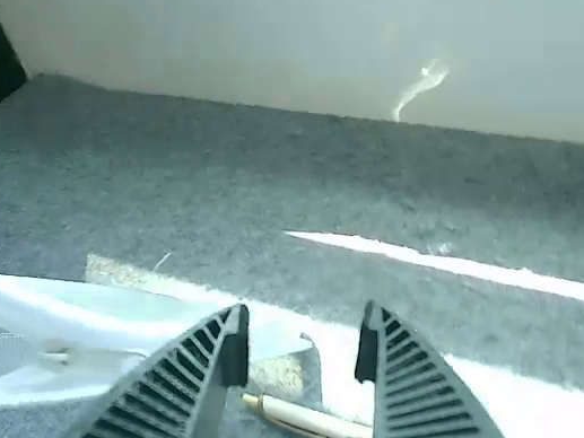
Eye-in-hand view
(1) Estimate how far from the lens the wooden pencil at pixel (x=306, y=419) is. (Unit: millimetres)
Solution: The camera is 279 millimeters from the wooden pencil at pixel (x=306, y=419).
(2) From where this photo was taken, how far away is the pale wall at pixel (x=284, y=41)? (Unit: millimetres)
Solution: I'd say 479 millimeters.
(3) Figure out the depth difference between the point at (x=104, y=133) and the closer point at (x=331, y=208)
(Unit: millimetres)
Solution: It's 143 millimeters deeper.
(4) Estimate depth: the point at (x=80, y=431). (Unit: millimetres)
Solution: I'd say 82 millimeters.
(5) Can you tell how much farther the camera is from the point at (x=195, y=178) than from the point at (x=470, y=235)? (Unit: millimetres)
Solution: By about 104 millimeters.
